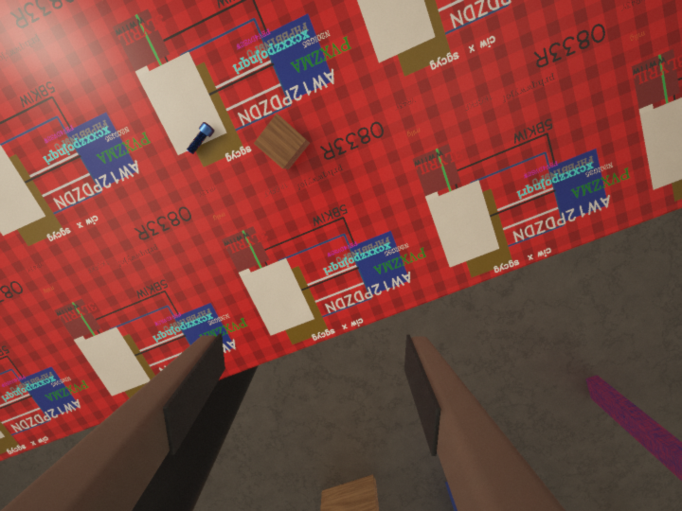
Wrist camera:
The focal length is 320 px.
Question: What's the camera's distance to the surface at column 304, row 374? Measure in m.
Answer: Approximately 1.288 m

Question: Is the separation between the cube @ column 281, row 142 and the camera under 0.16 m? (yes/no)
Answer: No

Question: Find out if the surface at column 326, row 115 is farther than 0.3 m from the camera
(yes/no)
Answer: No

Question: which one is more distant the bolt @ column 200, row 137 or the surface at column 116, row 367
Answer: The surface at column 116, row 367

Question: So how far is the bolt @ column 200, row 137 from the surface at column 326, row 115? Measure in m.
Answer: Approximately 0.091 m

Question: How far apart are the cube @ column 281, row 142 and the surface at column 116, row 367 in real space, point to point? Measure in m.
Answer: Approximately 0.245 m

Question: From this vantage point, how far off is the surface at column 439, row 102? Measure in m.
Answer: Approximately 0.227 m

